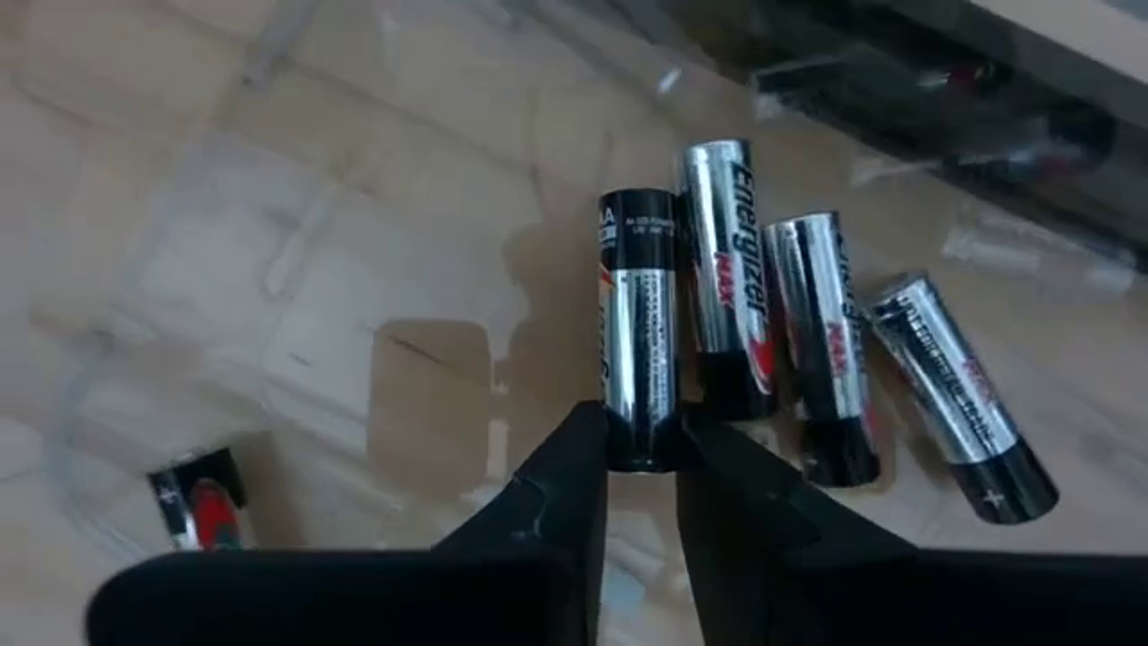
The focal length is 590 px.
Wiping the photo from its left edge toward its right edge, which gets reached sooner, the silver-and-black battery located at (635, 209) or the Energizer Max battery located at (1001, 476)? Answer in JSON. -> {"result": "the silver-and-black battery"}
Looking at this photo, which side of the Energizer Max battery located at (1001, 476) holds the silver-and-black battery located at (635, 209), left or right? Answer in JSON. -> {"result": "left"}
